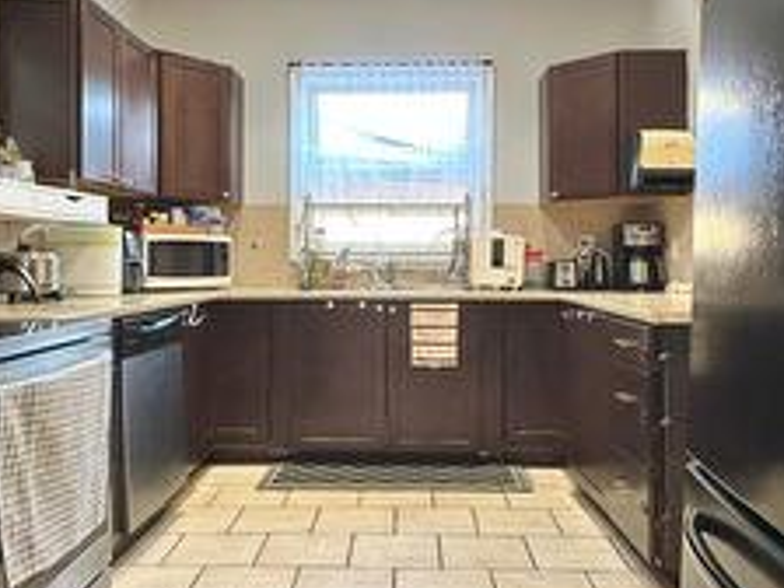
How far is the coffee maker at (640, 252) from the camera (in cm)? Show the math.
Edges: (640, 220), (640, 291)
True size ~ 36.7 cm
Size in pixels = 291 - 220 = 71 px
Focal length ~ 950 px
Distance = focal length * true size / size in pixels = 950 * 36.7 / 71 = 491.1 cm
